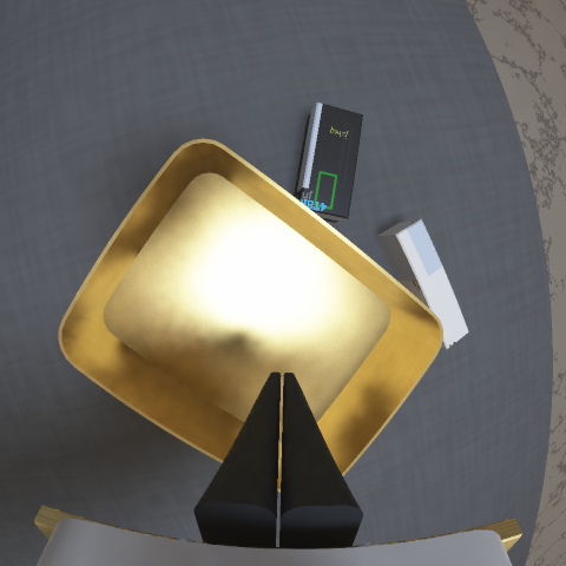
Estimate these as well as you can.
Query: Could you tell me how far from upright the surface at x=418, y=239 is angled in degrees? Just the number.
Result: 90
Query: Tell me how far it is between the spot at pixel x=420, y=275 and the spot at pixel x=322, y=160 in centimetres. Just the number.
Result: 8
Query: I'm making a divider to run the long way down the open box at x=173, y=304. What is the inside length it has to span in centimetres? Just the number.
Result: 14
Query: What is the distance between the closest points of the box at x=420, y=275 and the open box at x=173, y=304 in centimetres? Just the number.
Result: 1
